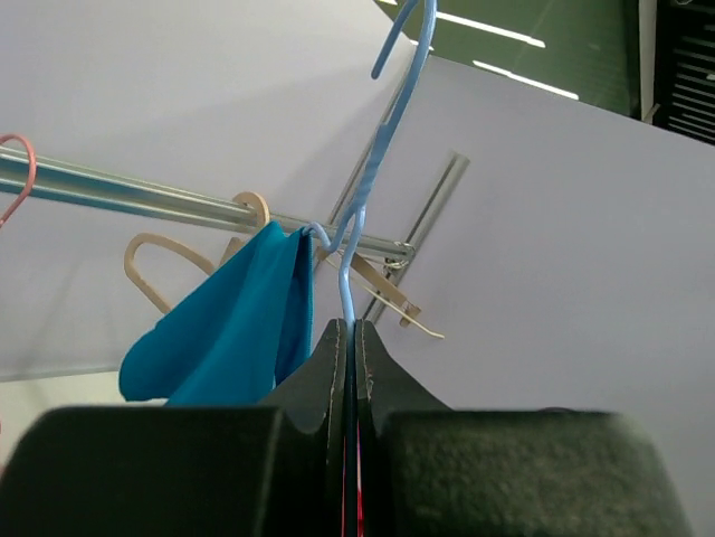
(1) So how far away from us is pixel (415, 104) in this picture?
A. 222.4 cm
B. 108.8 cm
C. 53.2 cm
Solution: B
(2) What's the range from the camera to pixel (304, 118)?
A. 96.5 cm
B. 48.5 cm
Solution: A
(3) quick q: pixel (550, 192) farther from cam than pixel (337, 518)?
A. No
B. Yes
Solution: B
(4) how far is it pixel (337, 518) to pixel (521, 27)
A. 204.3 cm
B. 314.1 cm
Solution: B
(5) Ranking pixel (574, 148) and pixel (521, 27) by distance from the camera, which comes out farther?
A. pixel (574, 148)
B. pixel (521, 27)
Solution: B
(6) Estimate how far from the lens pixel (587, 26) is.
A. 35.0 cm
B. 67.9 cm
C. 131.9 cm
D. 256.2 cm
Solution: D
